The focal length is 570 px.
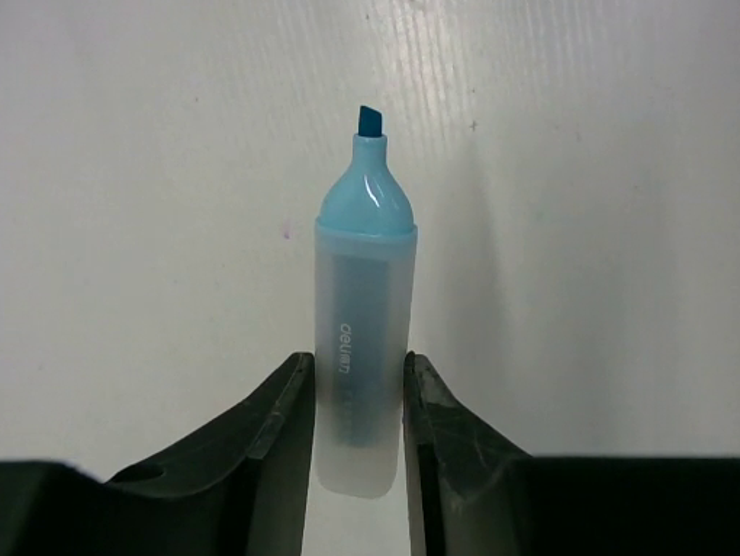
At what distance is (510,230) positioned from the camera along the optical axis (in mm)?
267

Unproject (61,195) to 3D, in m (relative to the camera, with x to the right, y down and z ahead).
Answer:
(-0.166, -0.044, 0.309)

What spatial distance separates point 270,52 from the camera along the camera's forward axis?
270 millimetres

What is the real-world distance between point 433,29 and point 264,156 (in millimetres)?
98

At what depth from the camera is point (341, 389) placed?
14.4 cm

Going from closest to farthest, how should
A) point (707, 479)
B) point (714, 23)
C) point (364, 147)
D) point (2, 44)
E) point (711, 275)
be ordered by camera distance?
point (707, 479) → point (364, 147) → point (714, 23) → point (711, 275) → point (2, 44)

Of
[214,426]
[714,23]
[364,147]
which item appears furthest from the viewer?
[714,23]

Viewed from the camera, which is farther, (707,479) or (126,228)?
(126,228)

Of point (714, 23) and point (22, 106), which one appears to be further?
point (22, 106)

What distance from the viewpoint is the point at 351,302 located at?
0.135 m

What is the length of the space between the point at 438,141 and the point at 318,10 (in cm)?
8.0

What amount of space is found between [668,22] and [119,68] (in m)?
0.253

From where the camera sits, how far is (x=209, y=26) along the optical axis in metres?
0.273

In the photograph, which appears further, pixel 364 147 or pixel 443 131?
pixel 443 131

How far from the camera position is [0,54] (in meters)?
0.296

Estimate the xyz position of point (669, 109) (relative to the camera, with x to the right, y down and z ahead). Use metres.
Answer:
(0.129, -0.072, 0.243)

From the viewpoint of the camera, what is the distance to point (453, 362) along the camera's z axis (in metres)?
0.288

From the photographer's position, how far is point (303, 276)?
293mm

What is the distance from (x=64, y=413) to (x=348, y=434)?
269 millimetres

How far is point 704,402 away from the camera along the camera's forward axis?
10.53 inches

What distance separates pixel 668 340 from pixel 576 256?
0.060 m

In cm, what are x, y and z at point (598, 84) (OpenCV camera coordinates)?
(9.9, -8.3, 24.6)

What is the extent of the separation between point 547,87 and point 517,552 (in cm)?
24.6
